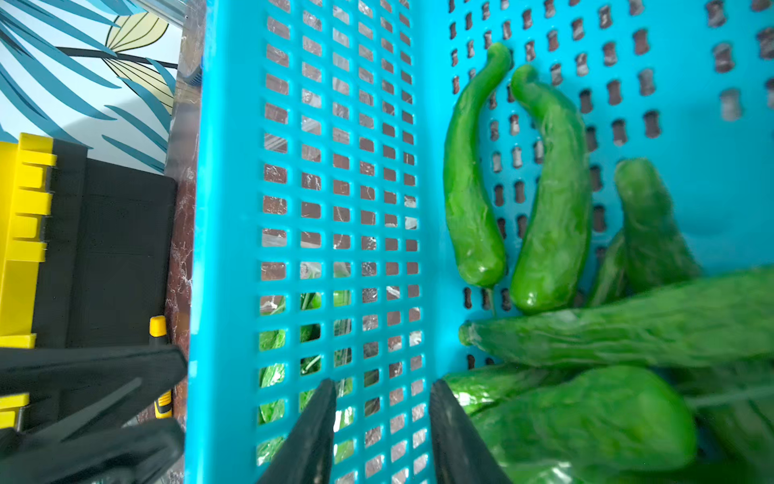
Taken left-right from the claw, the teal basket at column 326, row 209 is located 2.5 cm left.
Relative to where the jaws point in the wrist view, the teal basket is 4.5 cm up.
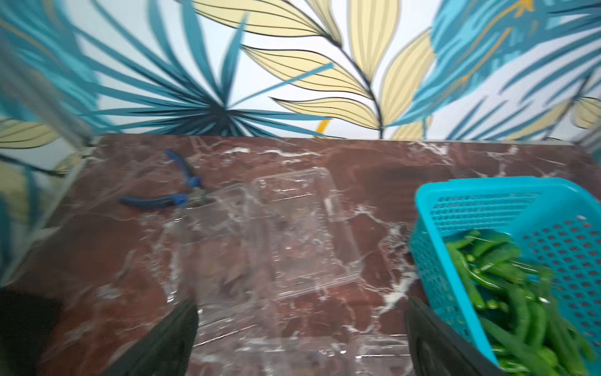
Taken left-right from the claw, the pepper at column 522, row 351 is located 23.8 cm right.
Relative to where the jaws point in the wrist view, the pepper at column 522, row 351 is 15.9 cm down.
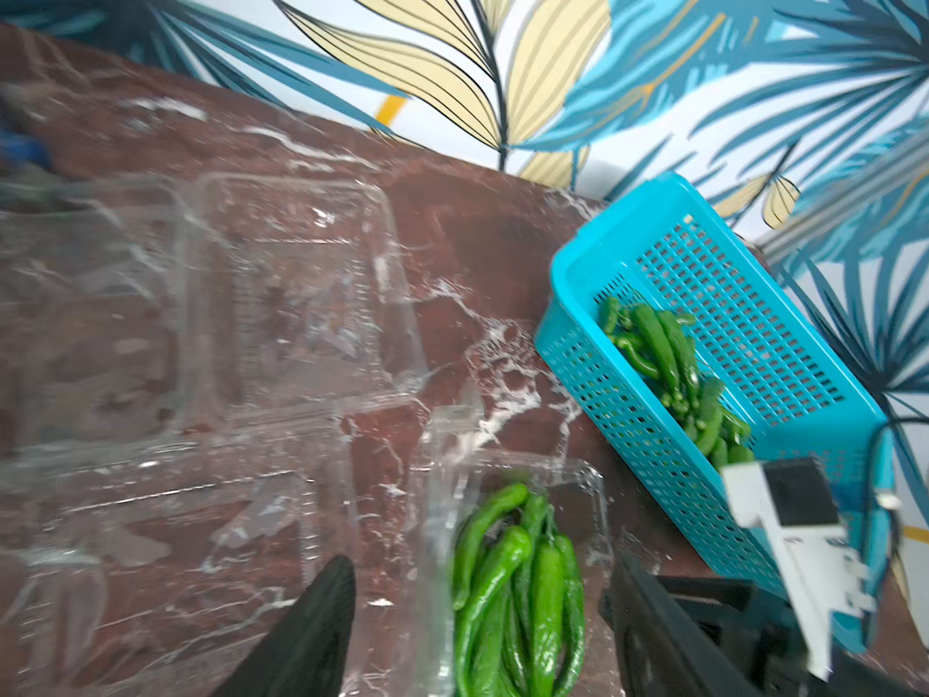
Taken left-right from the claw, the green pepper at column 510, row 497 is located 2.4 cm right.
